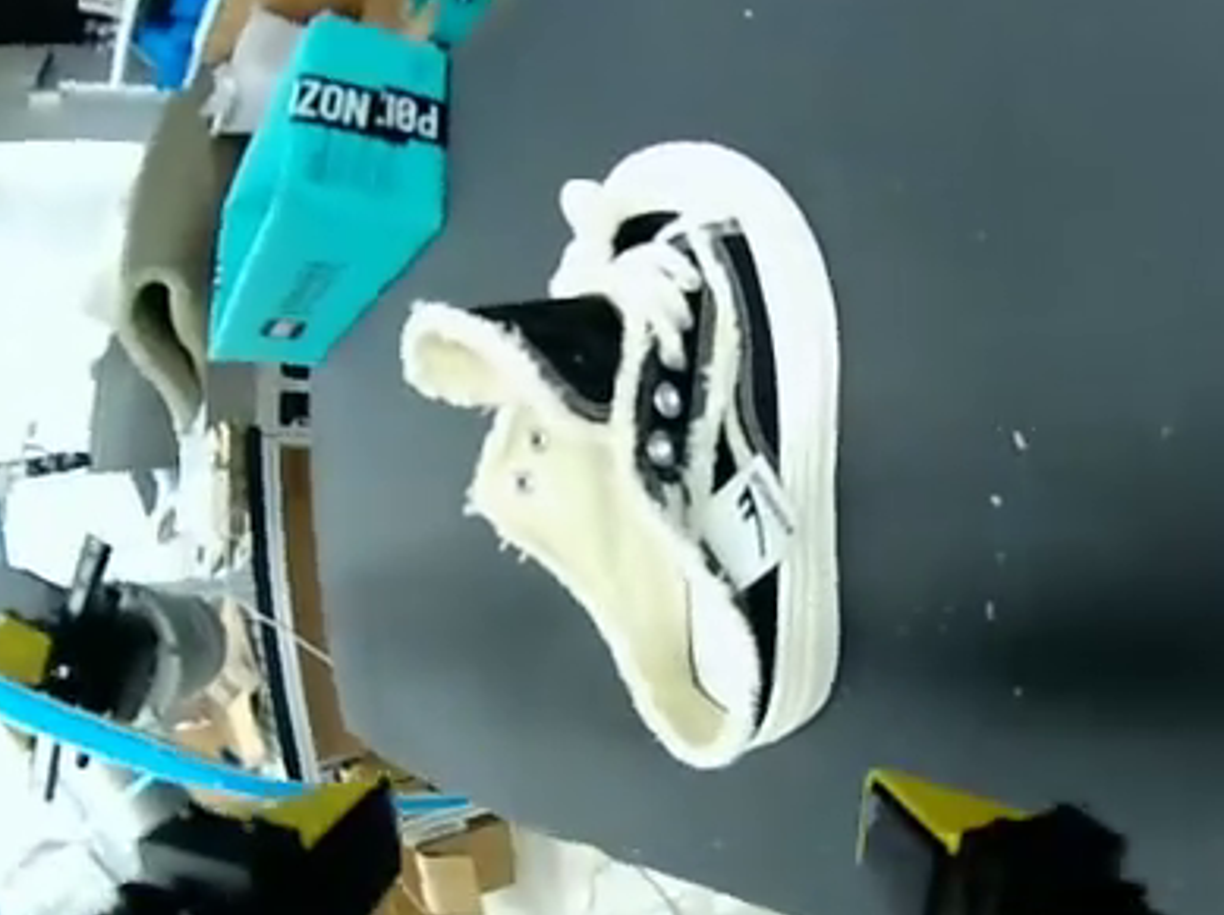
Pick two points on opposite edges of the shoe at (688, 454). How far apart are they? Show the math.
Physical span ≈ 14.2 cm
Endpoints: (506, 542), (835, 385)
Span in the image = √((835 − 506)² + (542 − 385)²) = 365 px
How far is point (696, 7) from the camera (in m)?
0.282
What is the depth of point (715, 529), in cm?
21.7
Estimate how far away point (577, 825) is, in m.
0.394
